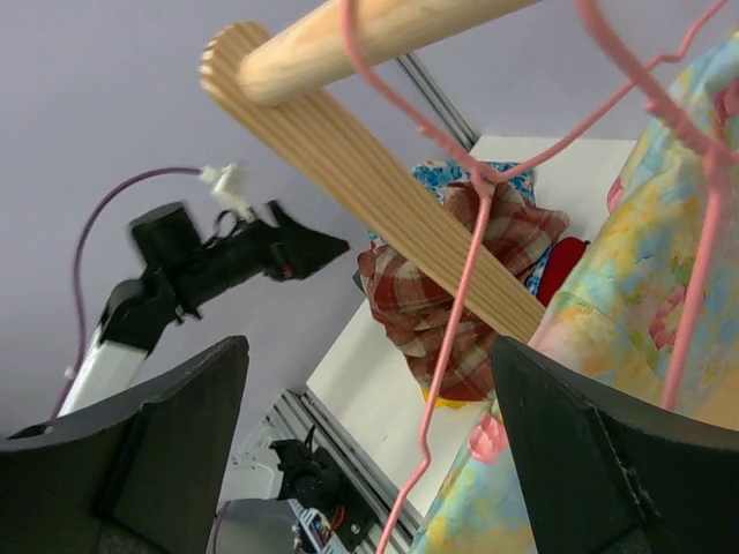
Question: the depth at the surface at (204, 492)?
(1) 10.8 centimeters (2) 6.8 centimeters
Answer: 1

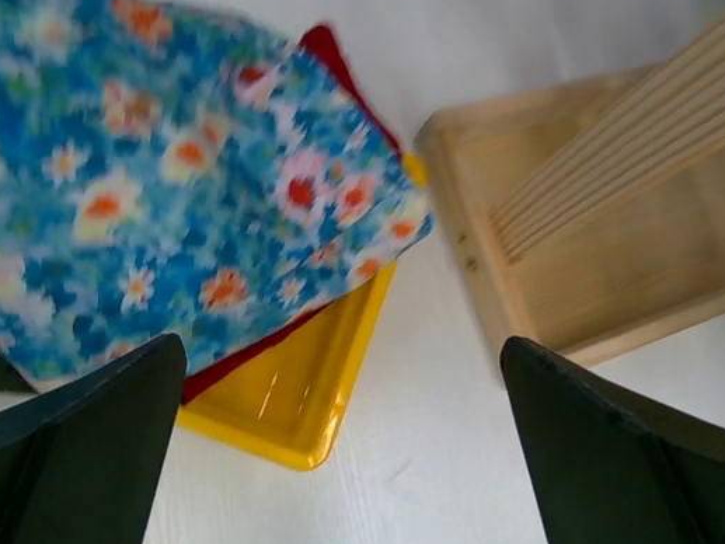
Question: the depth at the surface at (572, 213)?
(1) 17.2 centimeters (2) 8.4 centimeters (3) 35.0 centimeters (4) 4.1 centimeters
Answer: 3

